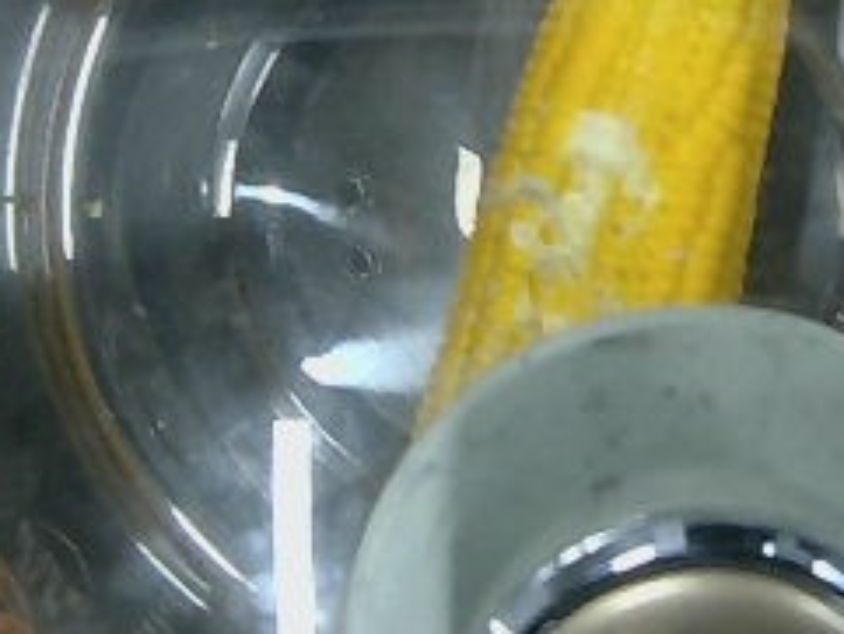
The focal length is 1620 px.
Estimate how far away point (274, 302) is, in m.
0.294
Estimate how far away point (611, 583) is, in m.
0.134
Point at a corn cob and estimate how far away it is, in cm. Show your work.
Location: (621, 180)
Edges: (527, 71), (766, 139)
Size in pixels = sqrt((766 - 527)**2 + (139 - 71)**2) = 248 px
Physical size ~ 4.3 cm
Depth = focal length * physical size / size in pixels = 1620 * 4.3 / 248 = 28.1 cm
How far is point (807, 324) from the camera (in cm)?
15.7
